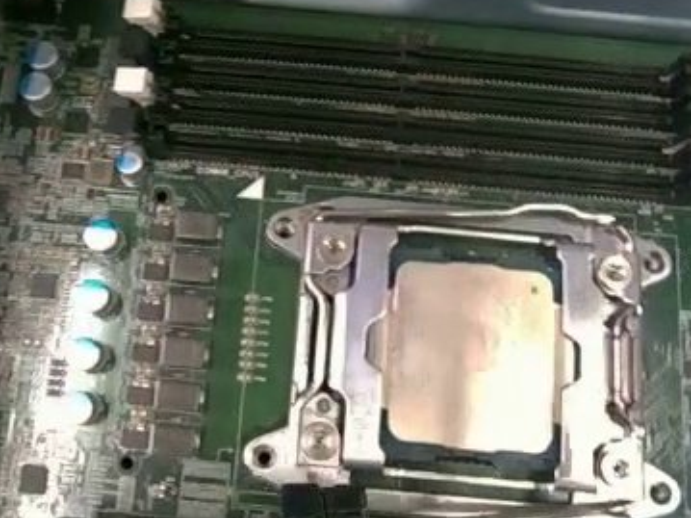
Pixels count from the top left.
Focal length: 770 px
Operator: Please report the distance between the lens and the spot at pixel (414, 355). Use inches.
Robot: 7.2
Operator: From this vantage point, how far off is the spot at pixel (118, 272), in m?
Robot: 0.187
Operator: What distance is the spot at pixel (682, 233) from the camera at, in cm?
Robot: 20.4
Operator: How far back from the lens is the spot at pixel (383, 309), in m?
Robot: 0.185
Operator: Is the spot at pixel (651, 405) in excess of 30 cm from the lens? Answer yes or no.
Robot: no
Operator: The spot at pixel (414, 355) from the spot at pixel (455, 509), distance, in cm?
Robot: 3.7
